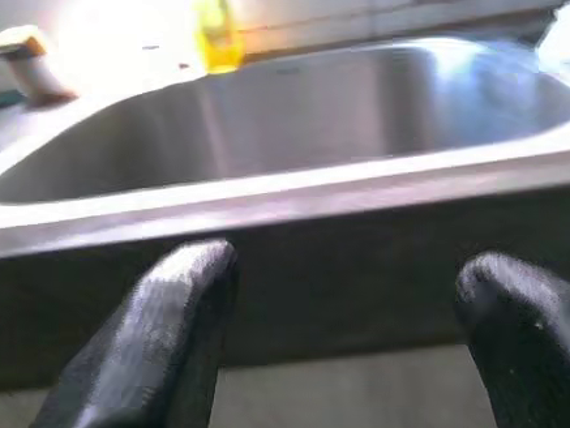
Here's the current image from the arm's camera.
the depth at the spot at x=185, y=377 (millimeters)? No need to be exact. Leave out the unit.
66
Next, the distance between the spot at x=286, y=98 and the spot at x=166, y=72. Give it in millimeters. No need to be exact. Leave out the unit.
157
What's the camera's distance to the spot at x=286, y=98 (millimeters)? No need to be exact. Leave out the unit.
689
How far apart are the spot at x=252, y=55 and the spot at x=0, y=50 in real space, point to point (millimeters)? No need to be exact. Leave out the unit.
305
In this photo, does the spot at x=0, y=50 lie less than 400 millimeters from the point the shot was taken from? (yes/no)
no
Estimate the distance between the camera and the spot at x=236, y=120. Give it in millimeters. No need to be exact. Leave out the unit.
698
